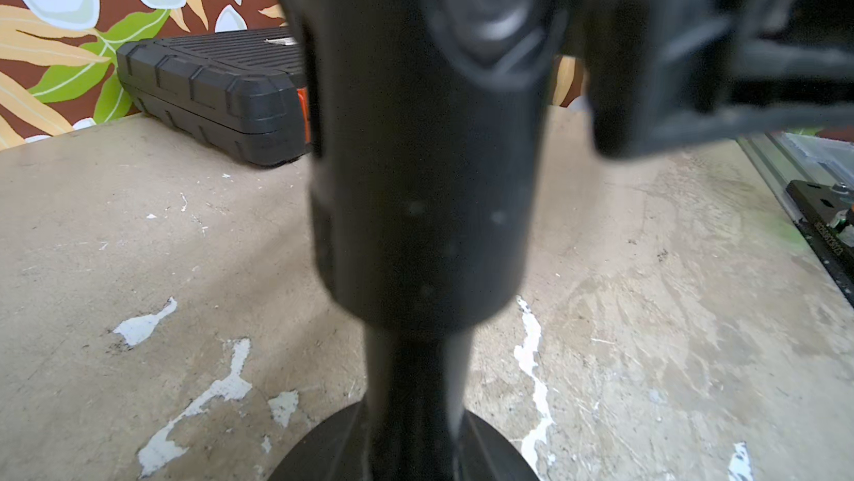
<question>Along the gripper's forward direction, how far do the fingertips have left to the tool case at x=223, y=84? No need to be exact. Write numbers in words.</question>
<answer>two hundred sixty millimetres</answer>
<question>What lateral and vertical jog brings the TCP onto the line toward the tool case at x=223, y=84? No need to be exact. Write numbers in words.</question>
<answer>left by one hundred sixty-nine millimetres / up by forty-five millimetres</answer>
